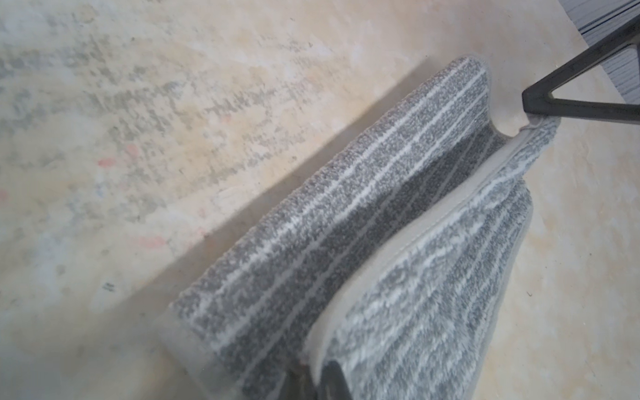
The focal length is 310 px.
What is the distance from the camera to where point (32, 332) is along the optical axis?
0.306 ft

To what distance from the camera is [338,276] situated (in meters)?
0.137

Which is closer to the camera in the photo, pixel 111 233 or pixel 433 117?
pixel 111 233

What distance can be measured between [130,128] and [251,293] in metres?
0.082

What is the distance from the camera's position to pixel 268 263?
0.401 ft

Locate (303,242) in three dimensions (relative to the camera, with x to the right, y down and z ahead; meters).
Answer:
(-0.007, 0.017, 0.132)

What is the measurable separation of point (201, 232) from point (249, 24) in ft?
0.382

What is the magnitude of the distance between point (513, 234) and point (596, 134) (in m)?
0.261

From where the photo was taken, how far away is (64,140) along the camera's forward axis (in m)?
0.111

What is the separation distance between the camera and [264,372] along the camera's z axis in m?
0.110

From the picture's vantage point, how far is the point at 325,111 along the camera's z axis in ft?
0.592

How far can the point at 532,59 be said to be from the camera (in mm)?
352

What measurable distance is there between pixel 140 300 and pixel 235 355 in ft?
0.131

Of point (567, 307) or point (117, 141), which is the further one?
point (567, 307)

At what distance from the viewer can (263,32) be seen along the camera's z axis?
0.174 meters

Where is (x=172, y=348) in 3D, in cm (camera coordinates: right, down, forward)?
(-5.2, 4.9, 10.7)

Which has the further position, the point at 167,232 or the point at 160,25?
the point at 160,25

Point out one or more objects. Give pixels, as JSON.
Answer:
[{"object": "dishcloth", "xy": [377, 235]}]
